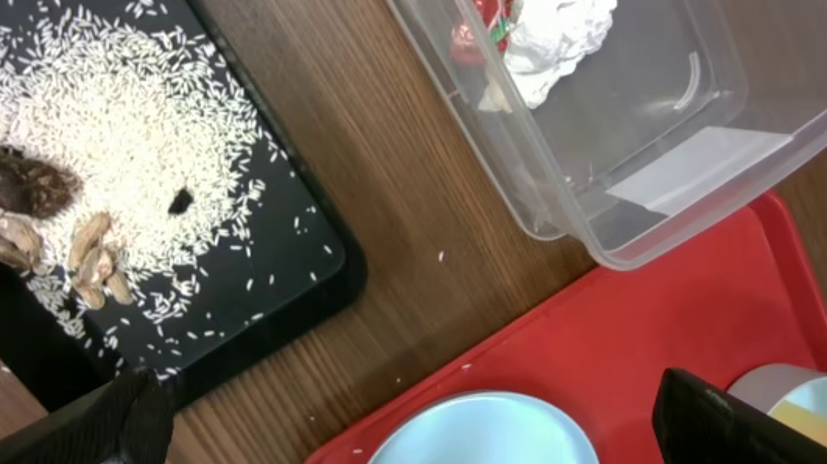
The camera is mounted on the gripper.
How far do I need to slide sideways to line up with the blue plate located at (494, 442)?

59 millimetres right, approximately.

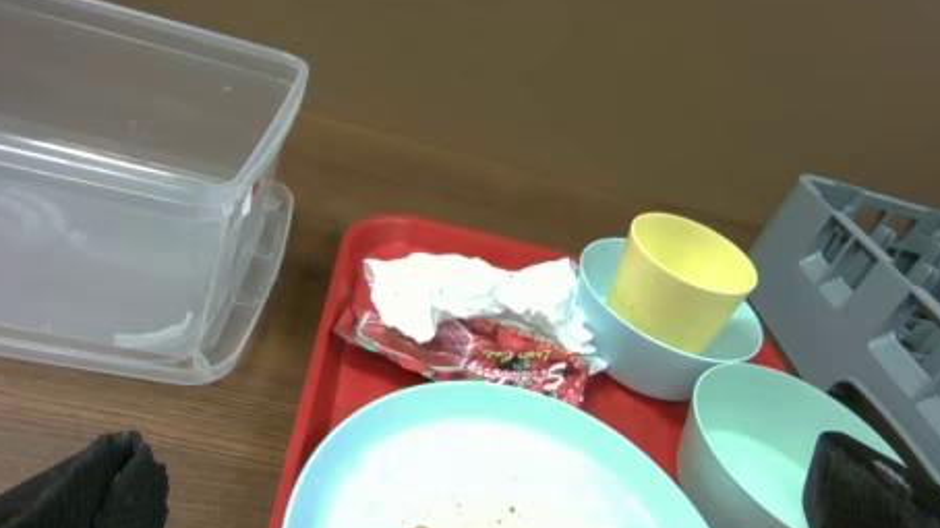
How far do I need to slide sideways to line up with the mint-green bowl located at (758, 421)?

154 millimetres right, approximately.

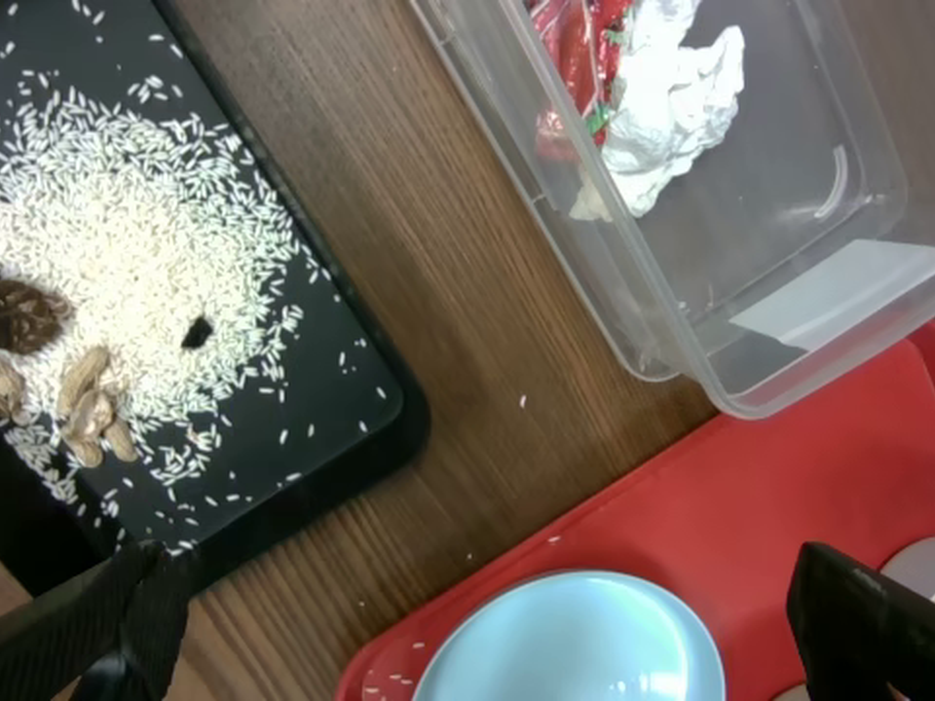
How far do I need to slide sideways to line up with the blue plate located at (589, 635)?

59 millimetres right, approximately.

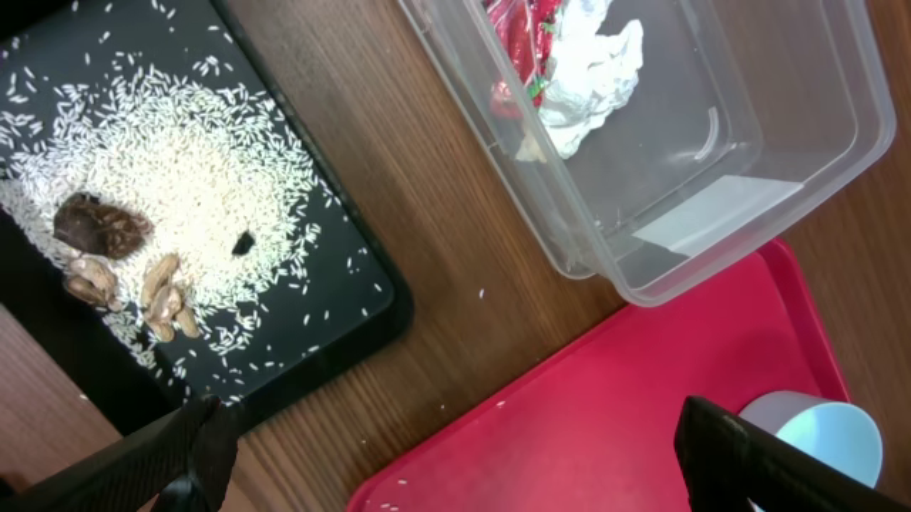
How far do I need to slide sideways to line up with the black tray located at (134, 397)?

207 millimetres left, approximately.

